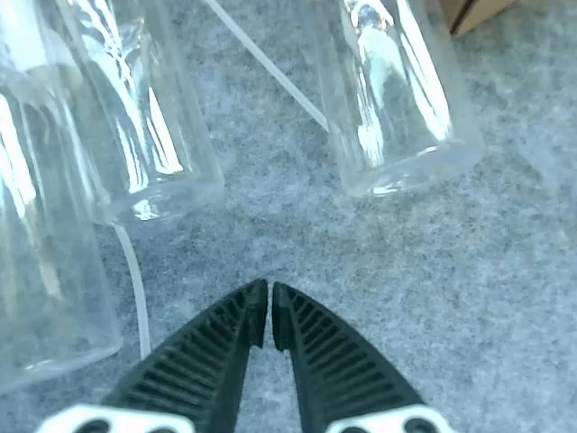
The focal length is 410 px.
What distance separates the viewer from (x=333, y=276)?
0.139 metres

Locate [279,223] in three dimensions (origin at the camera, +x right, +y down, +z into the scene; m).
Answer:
(-0.007, 0.002, 0.142)

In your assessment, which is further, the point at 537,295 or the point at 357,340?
the point at 537,295

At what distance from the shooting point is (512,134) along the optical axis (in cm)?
14.3

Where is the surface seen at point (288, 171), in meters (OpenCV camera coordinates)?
(-0.004, -0.016, 0.145)

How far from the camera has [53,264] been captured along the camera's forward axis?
143 mm

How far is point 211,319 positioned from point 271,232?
0.142 ft

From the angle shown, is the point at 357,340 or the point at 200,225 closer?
the point at 357,340

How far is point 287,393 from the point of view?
133 millimetres

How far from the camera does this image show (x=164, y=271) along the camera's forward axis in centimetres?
14.1

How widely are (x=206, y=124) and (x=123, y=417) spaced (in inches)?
4.07

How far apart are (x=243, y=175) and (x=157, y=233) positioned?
3.7 cm

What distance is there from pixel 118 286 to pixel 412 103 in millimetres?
122

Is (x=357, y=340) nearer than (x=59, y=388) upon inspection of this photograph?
Yes

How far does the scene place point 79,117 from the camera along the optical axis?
149 mm

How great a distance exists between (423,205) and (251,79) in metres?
0.077

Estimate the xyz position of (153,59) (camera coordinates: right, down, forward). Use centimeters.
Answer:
(-5.4, -5.8, 15.1)

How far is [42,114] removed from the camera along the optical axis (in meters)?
0.148

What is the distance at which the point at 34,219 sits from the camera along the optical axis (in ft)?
0.473

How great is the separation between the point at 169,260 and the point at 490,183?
0.115m

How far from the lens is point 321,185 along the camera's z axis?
0.471 ft
